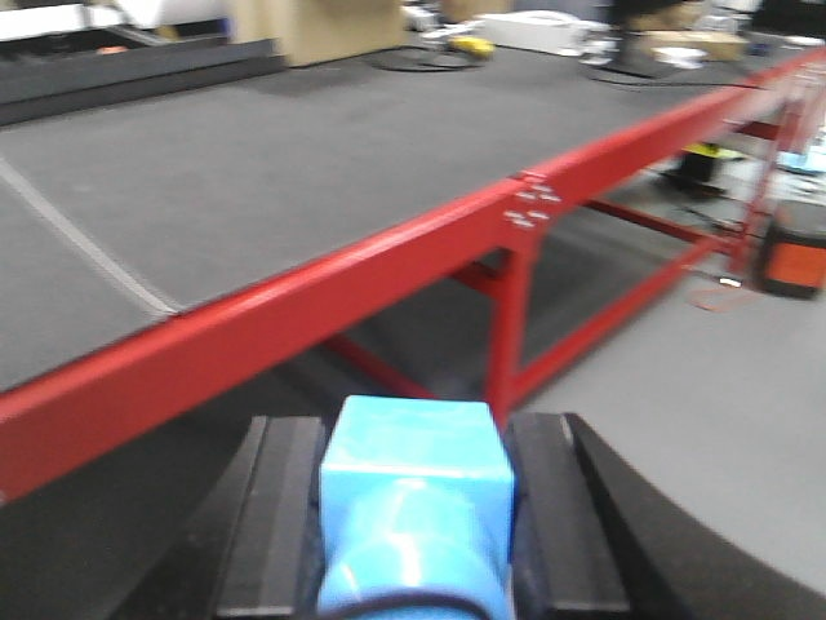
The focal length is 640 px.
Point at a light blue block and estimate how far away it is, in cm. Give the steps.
Position in the image: (414, 496)
Opposite edges: (319, 507), (514, 507)
Size in the image = 514 - 319 = 195 px
Real size ≈ 3.1 cm
Depth = focal length × real size / size in the image = 640 × 3.1 / 195 = 10.2 cm
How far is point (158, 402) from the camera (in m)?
0.632
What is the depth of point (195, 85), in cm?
141.3
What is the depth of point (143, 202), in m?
0.891
